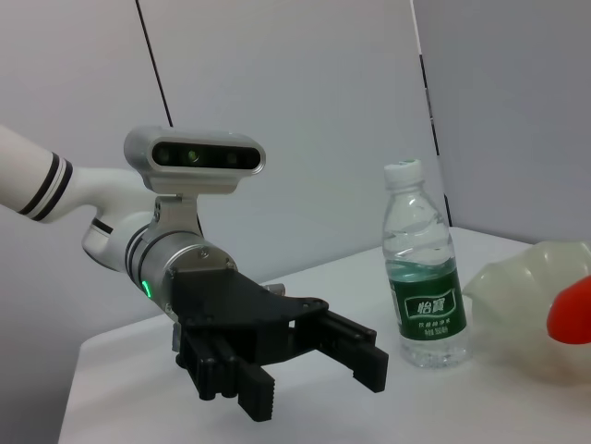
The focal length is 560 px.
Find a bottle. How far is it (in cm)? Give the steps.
Position in the image: (419, 254)
Edge pixels: (403, 162), (439, 366)
Size in the image = sqrt((439 - 403)^2 + (366 - 162)^2) = 207 px
Real size ≈ 17.7 cm
Depth = focal length * real size / size in the image = 560 * 17.7 / 207 = 47.9 cm
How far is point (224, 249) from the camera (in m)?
0.847
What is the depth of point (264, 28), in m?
0.802
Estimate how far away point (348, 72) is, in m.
0.848
